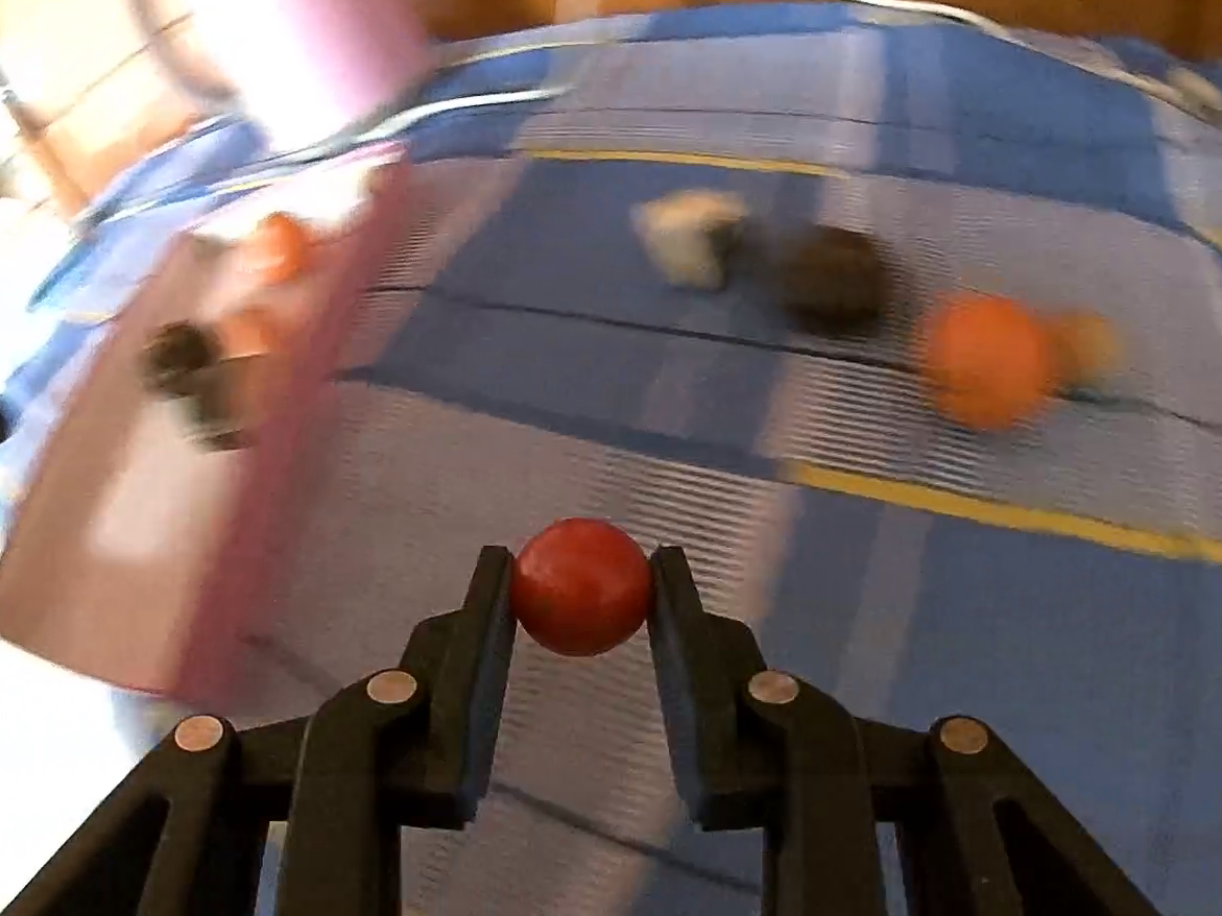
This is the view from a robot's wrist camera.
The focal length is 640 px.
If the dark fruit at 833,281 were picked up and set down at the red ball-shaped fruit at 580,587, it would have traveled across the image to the left.
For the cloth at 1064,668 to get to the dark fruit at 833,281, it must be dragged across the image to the left.
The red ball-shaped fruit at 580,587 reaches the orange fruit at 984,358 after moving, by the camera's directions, 10.8 cm right, 4.2 cm up and 4.1 cm forward.
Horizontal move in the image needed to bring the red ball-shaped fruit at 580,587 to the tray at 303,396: left.
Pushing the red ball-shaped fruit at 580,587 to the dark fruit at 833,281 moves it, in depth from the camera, farther
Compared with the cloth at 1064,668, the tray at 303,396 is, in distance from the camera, farther.
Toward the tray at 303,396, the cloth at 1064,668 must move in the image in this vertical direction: up.
